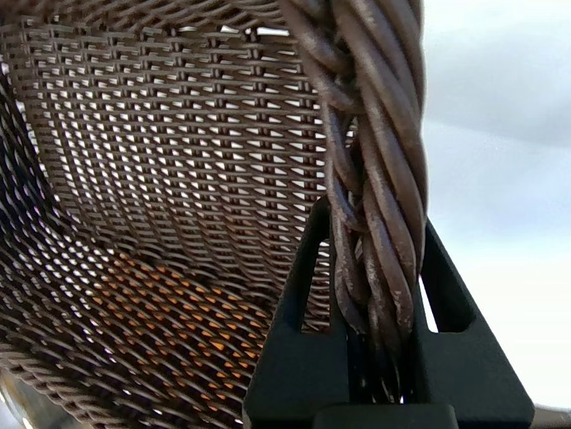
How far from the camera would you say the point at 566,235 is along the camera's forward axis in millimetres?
251

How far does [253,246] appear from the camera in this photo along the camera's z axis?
0.759 ft

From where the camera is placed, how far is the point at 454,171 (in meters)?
0.280

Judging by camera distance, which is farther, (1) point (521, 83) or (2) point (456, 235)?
(2) point (456, 235)

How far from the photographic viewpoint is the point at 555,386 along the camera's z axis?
0.290 meters

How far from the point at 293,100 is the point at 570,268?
219 mm

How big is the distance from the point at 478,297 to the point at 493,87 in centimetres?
15.8

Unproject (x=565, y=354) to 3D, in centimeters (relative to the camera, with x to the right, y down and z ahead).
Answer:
(20.7, 10.3, 27.8)

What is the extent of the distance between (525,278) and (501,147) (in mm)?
98

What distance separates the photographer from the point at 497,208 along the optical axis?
0.890ft

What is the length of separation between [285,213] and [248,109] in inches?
2.17

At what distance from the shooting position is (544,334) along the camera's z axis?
0.925 feet

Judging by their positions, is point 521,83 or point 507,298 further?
point 507,298

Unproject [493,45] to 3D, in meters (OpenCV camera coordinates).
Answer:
(0.128, -0.104, 0.238)

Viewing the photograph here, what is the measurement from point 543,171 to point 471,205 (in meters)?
0.052

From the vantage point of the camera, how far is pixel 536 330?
0.285m

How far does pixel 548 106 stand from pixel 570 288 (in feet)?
0.414

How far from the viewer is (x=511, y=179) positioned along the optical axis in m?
0.259

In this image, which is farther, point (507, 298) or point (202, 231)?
point (507, 298)

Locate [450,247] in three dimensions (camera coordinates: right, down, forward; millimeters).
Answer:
(128, 26, 302)

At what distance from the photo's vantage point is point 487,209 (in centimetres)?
27.6
